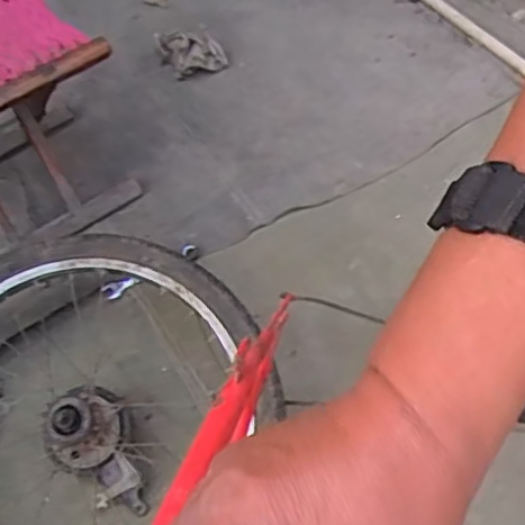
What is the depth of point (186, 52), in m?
1.290
